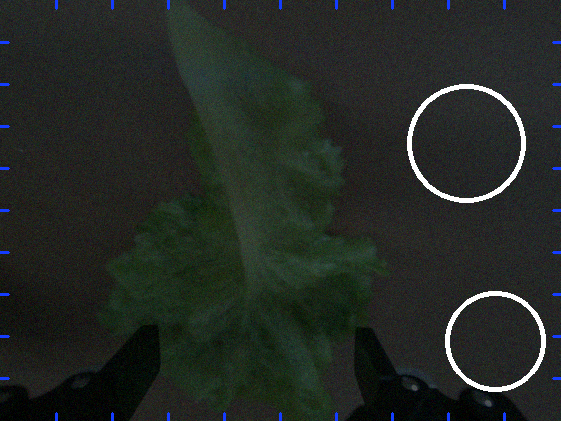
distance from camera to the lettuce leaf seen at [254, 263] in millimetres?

About 126 mm

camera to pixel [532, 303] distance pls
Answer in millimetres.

About 157 mm

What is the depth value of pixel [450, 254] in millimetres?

About 148 mm

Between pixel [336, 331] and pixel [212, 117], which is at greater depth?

Pixel [336, 331]

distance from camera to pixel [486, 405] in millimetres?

About 92 mm

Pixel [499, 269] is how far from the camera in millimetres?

About 150 mm

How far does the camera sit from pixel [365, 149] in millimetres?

About 132 mm

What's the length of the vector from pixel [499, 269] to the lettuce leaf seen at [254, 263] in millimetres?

About 110 mm

